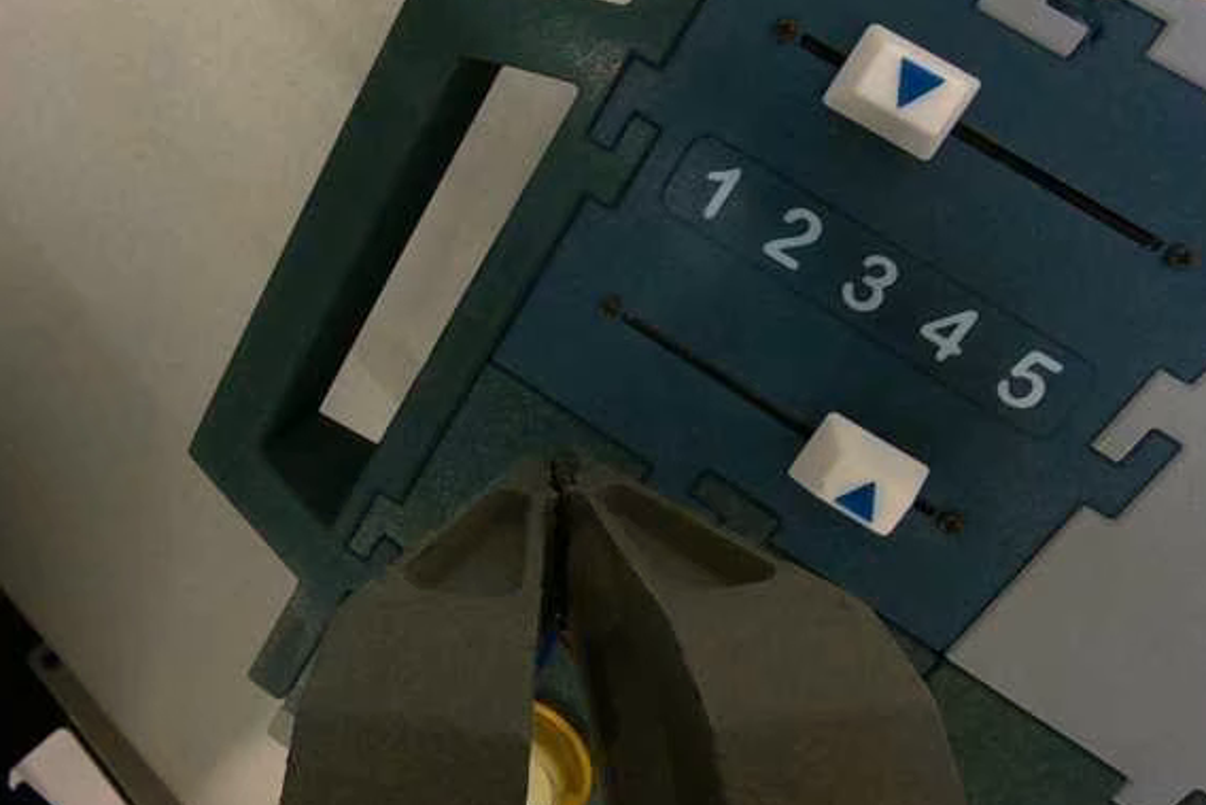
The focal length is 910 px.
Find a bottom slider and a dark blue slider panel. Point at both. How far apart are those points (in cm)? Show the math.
Bottom slider: pixel (856, 472), depth ≈ 14.8 cm
Dark blue slider panel: pixel (1073, 134), depth ≈ 14.0 cm
Difference across the image ≈ 6.2 cm
Depth difference = 14.8 - 14.0 = 0.8 cm
Distance = √(difference across the image² + depth difference²) = √(6.2² + 0.8²) = 6.3 cm
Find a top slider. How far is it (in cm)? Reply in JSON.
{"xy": [907, 90], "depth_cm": 13.2}
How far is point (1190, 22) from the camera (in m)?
0.133
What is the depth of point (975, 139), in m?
0.144
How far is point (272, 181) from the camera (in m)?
0.276
